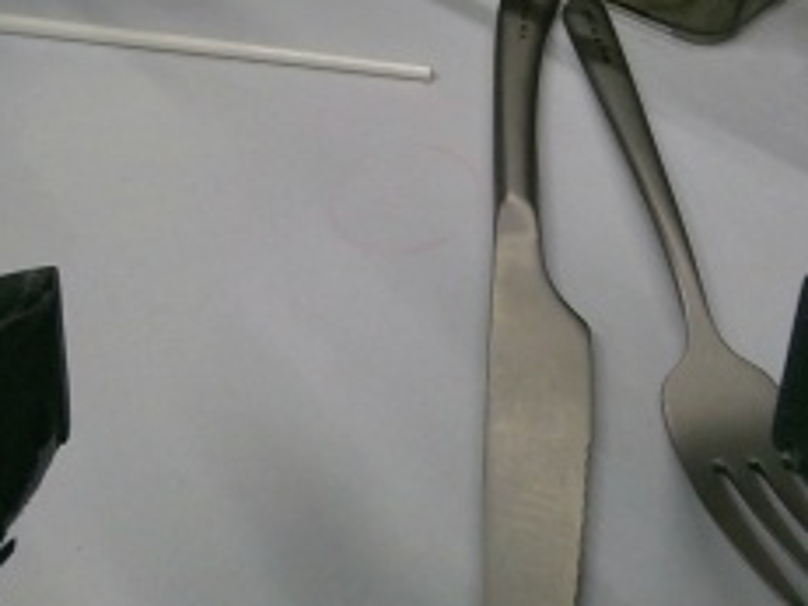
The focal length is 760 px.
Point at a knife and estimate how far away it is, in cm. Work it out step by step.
Position in the image: (540, 334)
Endpoints: (495, 316), (583, 318)
Size in the image = √((583 - 495)² + (318 - 316)²) = 88 px
Real size ≈ 1.8 cm
Depth = focal length · real size / size in the image = 760 · 1.8 / 88 = 15.5 cm
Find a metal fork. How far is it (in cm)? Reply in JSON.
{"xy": [715, 387], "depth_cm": 14.7}
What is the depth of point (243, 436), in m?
0.160
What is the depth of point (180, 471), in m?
0.157
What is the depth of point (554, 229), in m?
0.182
